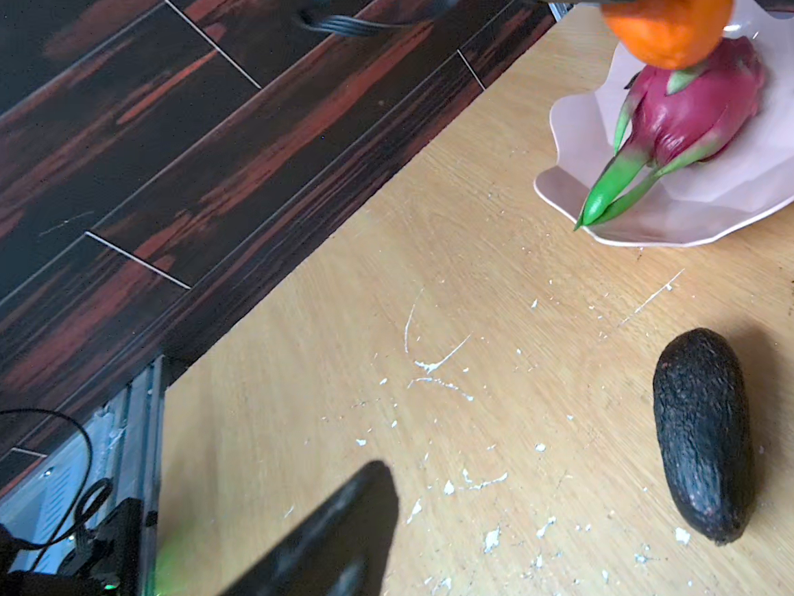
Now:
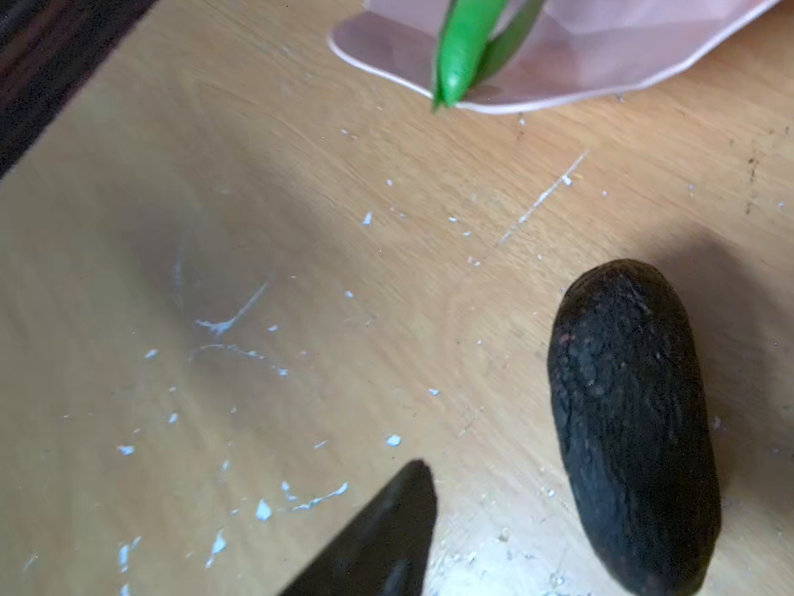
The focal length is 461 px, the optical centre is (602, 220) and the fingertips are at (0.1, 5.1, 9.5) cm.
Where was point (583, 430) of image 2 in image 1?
[673, 418]
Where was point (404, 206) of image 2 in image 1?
[559, 297]
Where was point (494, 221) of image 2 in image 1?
[618, 310]
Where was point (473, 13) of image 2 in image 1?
[612, 181]
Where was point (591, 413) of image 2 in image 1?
[678, 407]
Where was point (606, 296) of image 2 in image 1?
[691, 344]
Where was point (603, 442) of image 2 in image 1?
[684, 425]
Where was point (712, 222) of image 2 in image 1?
[764, 319]
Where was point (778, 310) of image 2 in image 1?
out of view
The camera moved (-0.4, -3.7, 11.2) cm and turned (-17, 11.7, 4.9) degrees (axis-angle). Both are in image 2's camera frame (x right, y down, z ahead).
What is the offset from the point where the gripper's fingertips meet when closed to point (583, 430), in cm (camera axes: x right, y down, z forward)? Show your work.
Match in image 1: (673, 418)
Lens distortion: small
Corrected for the turn = (673, 418) rotated by (17, -11.7, -4.9) degrees = (586, 267)
Parallax in y = 267 - 430 = -163 px
Pixels from centre = 267 - 220 = 47 px
Depth = (focal length * move down - pixels from centre * move ahead) / parallax = (461 * (-3.7) - 47 * 11.2) / (-163) = (-1705.7 - 526.4) / (-163) = -2232.1 / (-163) = 13.7 cm
Right of the camera: about -0.5 cm
Down from the camera: about 5.8 cm
Offset = (right, down, depth) - fingertips = (-0.5, 5.8, 13.7) - (0.1, 5.1, 9.5) = (-0.6, 0.7, 4.2) cm
Between the fingers? no
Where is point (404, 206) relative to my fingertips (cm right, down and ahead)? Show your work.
Match in image 1: (559, 297)
Lens distortion: small
Corrected for the turn = (559, 297) rotated by (17, -11.7, -4.9) degrees = (462, 167)
Parallax in x = 462 - 404 = 58 px
Pixels from centre = 462 - 602 = -140 px
Depth = (focal length * move right - pixels from centre * move ahead) / parallax = (461 * (-0.4) - (-140) * 11.2) / 58 = (-184.4 - (-1568)) / 58 = 1383.6 / 58 = 23.9 cm
Right of the camera = (x - centre x) * depth / focal length = (404 - 602) * 23.9 / 461 = -10.3 cm
Down from the camera = (y - centre y) * depth / focal length = (206 - 220) * 23.9 / 461 = -0.7 cm
Offset = (right, down, depth) - fingertips = (-10.3, -0.7, 23.9) - (0.1, 5.1, 9.5) = (-10.4, -5.8, 14.4) cm
Between the fingers? no
